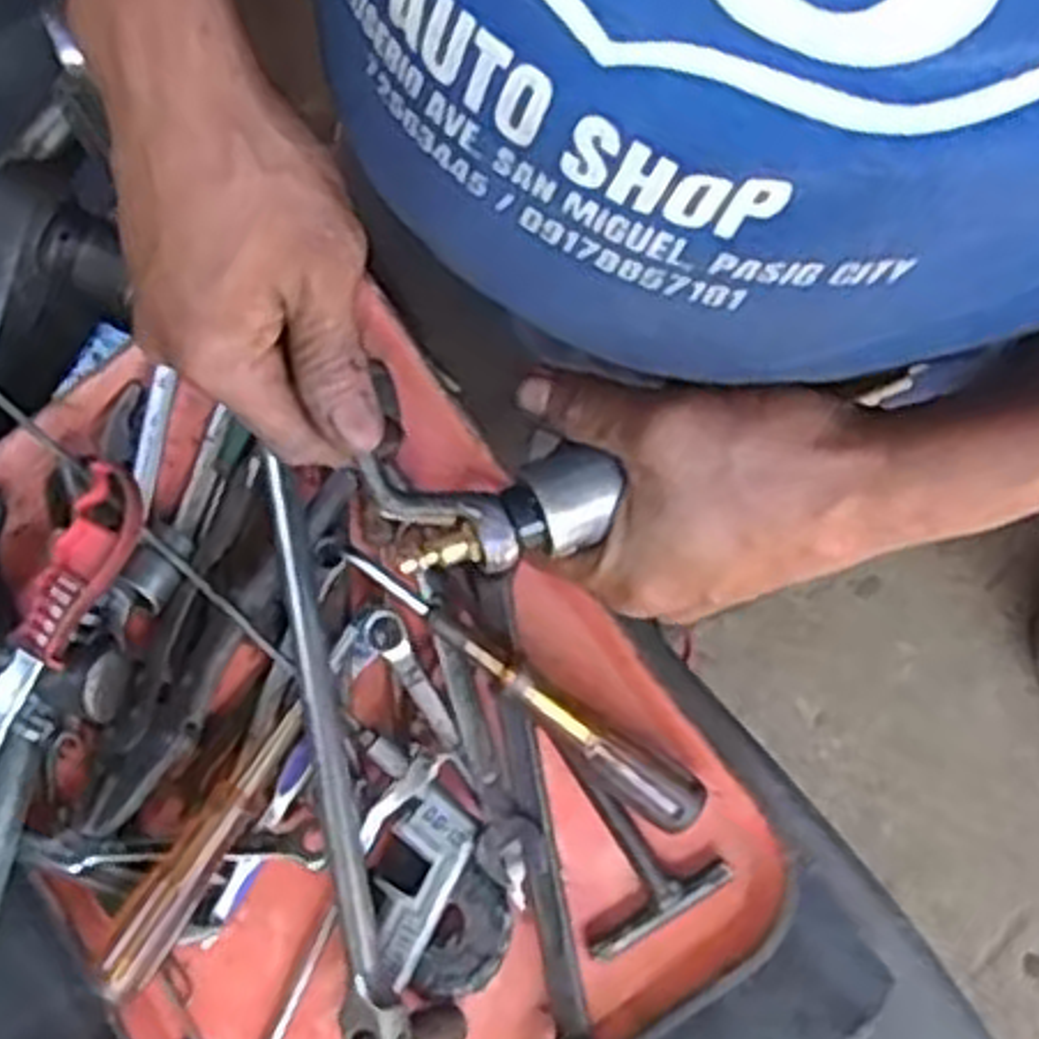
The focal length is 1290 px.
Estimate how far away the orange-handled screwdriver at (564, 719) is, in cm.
55.9
